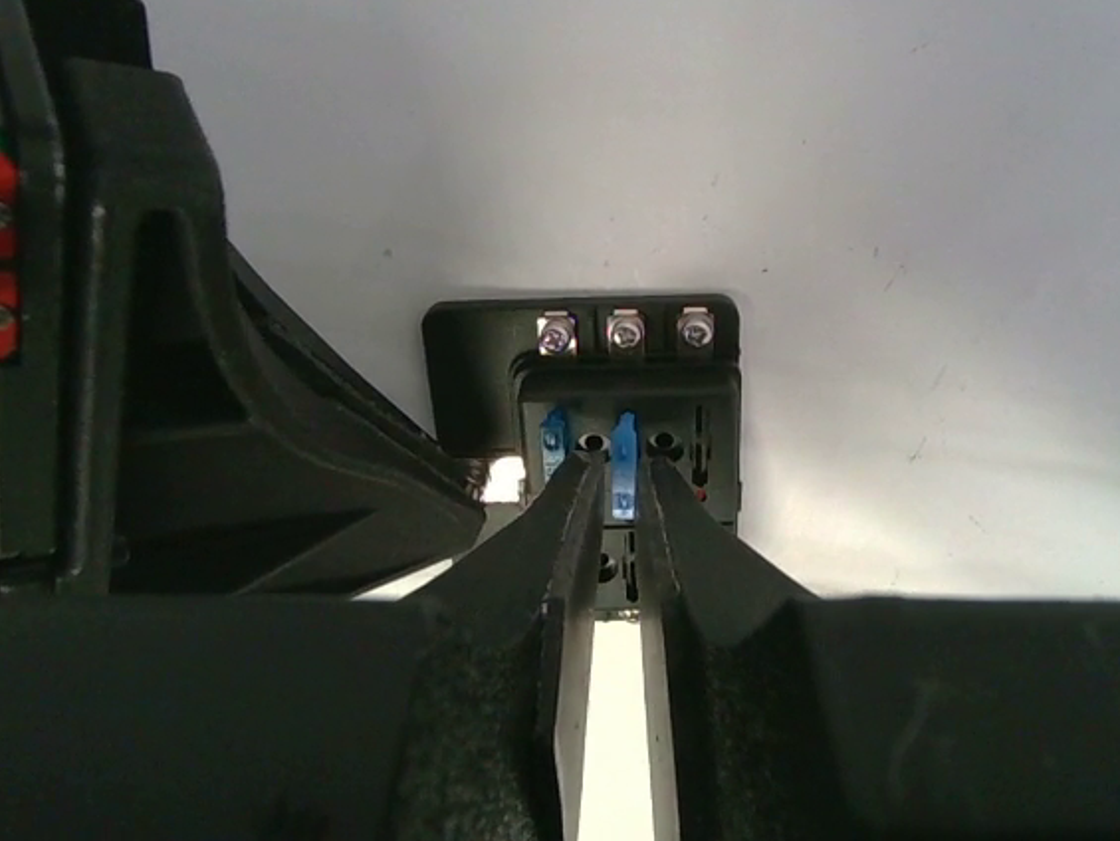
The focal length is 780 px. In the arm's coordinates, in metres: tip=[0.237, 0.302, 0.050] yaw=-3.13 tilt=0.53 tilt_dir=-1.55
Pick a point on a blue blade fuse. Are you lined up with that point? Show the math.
Blue blade fuse: at (623, 441)
Going straight down, the gripper lands at: (607, 429)
Gap right in the image ≈ 0.004 m
Gap up in the image ≈ -0.001 m
Image right, in the arm's axes = (cos(yaw), sin(yaw)) = (cos(-3.13), sin(-3.13)) = (-1.000, -0.012)
Image up, in the arm's axes = (-sin(yaw), cos(yaw)) = (0.012, -1.000)
Move = gap right * image right + gap up * image up = 0.004 * (-1.000, -0.012) + (-0.001) * (0.012, -1.000) = (-0.004, 0.001) m
Goal = tip + move = (0.237, 0.302) + (-0.004, 0.001) = (0.233, 0.303) m
Length of the move = sqrt((-0.004)^2 + 0.001^2) = 0.004 m
Lined up (within 0.02 m)? 0.004 < 0.02, so yes
